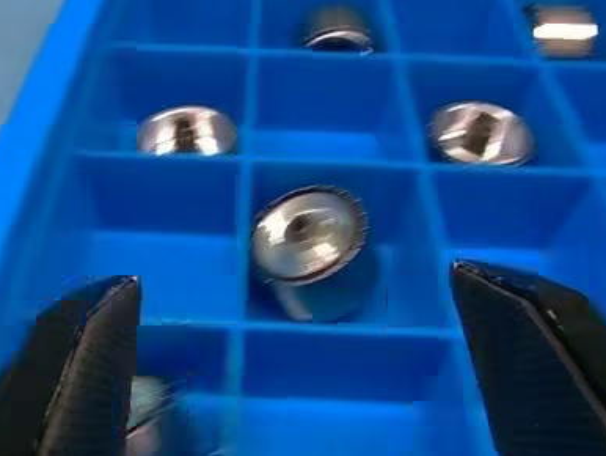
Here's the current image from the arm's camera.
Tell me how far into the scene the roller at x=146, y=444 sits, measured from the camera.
0.135 metres
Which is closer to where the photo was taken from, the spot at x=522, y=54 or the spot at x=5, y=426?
The spot at x=5, y=426
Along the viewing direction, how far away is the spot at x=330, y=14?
0.264 metres
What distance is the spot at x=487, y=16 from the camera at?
0.279 metres
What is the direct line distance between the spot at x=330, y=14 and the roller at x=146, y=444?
0.196 metres
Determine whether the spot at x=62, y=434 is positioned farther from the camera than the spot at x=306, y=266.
No
